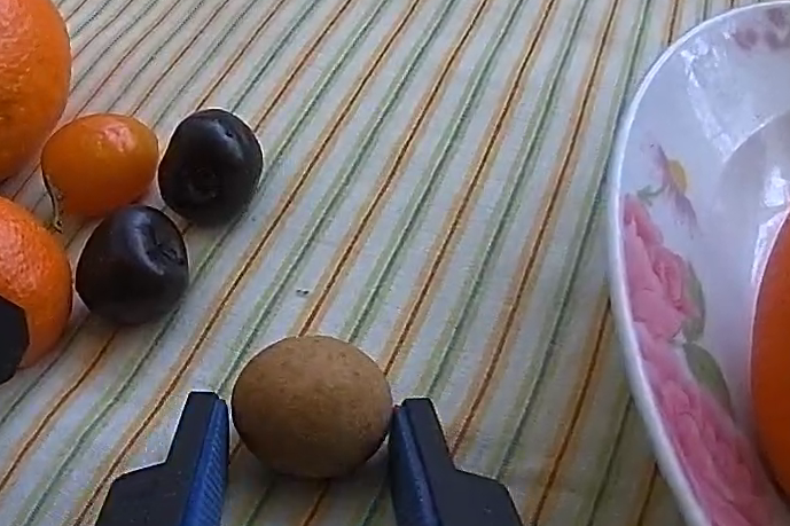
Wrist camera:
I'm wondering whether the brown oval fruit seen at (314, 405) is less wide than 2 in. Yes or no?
yes
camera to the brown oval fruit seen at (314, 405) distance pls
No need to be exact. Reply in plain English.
From where the picture was taken, the brown oval fruit seen at (314, 405) is about 4 in away.
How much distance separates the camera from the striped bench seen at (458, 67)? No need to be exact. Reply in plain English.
The striped bench seen at (458, 67) is at a depth of 7 in.
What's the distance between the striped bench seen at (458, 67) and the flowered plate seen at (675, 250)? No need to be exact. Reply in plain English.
The flowered plate seen at (675, 250) lies at a distance from the striped bench seen at (458, 67) of about 3 in.
